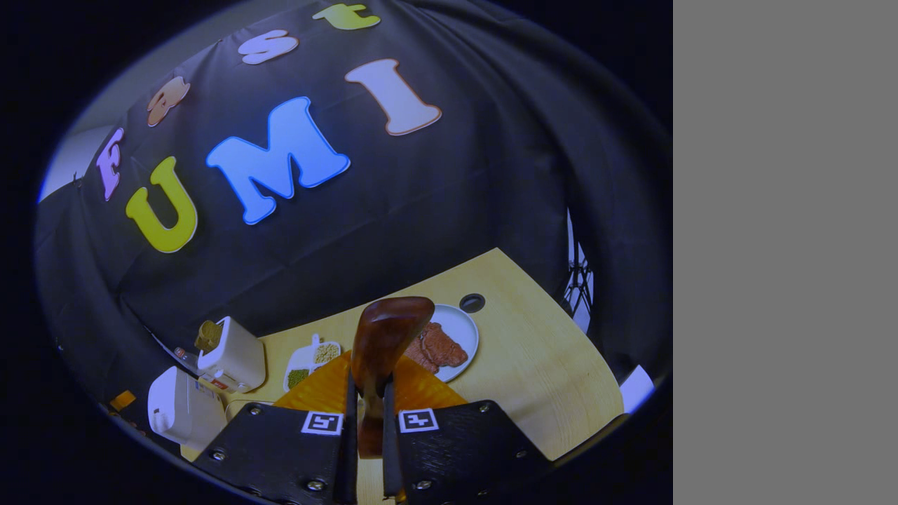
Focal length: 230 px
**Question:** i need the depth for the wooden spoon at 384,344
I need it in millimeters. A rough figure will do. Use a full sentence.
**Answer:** The wooden spoon at 384,344 appears at a camera distance of 81 mm.

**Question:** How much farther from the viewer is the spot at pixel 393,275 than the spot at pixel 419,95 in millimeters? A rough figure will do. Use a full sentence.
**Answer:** Depth-wise, the spot at pixel 393,275 exceeds the spot at pixel 419,95 by 261 mm.

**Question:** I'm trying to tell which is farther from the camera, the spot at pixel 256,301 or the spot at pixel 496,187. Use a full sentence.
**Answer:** Between the spot at pixel 496,187 and the spot at pixel 256,301, the one that lies farther from the camera is the spot at pixel 256,301.

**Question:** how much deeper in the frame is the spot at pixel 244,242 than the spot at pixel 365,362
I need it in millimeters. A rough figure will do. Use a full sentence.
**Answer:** The camera's distance to the spot at pixel 244,242 is greater than its distance to the spot at pixel 365,362 by 600 mm.

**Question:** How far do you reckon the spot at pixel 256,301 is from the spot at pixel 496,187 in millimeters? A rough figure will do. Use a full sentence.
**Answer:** The distance from the spot at pixel 256,301 to the spot at pixel 496,187 is 896 mm.

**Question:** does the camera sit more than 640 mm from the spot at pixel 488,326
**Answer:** No

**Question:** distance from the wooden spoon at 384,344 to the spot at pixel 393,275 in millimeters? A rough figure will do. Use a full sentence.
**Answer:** The vector from the wooden spoon at 384,344 to the spot at pixel 393,275 has a length of 656 mm.

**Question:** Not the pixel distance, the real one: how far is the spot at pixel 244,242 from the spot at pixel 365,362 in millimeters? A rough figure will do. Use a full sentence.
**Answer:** The Euclidean distance from the spot at pixel 244,242 to the spot at pixel 365,362 measures 682 mm.

